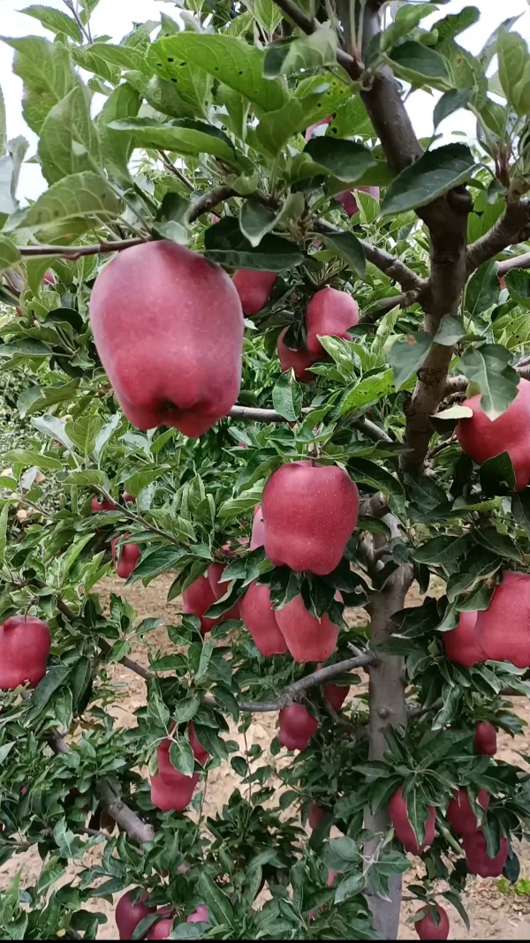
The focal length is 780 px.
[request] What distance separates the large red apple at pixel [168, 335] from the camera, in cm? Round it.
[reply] about 36 centimeters
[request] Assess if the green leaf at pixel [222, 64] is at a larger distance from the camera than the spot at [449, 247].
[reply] no
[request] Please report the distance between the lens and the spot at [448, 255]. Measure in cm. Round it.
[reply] about 42 centimeters
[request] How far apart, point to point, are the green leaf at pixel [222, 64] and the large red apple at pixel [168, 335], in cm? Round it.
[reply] about 12 centimeters
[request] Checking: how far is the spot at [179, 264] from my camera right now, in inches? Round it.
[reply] about 14 inches
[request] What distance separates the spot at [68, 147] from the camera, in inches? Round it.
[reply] about 14 inches
